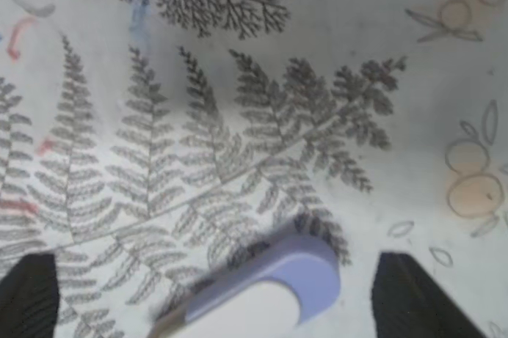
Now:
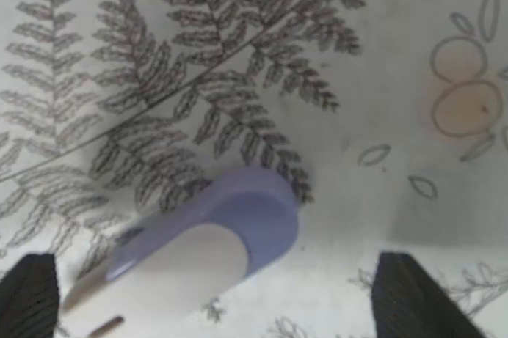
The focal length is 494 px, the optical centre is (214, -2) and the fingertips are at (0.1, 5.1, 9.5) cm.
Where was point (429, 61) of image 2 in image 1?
[444, 157]
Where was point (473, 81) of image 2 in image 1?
[479, 174]
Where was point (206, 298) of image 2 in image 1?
out of view
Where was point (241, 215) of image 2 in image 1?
[293, 273]
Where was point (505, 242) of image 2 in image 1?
out of view
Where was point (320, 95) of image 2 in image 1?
[357, 180]
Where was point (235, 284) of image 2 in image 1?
[287, 330]
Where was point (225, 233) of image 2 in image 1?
[280, 287]
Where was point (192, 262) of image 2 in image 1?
[252, 310]
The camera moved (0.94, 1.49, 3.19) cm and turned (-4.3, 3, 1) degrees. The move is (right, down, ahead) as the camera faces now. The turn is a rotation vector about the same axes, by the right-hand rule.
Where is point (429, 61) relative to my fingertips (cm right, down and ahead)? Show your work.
In image 1: (444, 157)
Lens distortion: small, but non-square pixels can throw off triangulation
Depth by eye: about 9.3 cm
Right of the camera = (x - centre x) * depth / focal length = (429 - 214) * 9.3 / 494 = 4.0 cm
Down from the camera = (y - centre y) * depth / focal length = (61 - (-2)) * 9.3 / 494 = 1.2 cm
From the fingertips = (right, down, depth) - fingertips = (4.0, 1.2, 9.3) - (0.1, 5.1, 9.5) = (3.9, -3.9, -0.2) cm
Between the fingers? no
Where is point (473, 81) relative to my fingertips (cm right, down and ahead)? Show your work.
In image 1: (479, 174)
Lens distortion: small, but non-square pixels can throw off triangulation
Depth by eye: about 9.4 cm
Right of the camera = (x - centre x) * depth / focal length = (473 - 214) * 9.4 / 494 = 4.9 cm
Down from the camera = (y - centre y) * depth / focal length = (81 - (-2)) * 9.4 / 494 = 1.6 cm
From the fingertips = (right, down, depth) - fingertips = (4.9, 1.6, 9.4) - (0.1, 5.1, 9.5) = (4.8, -3.5, -0.1) cm
Between the fingers? no
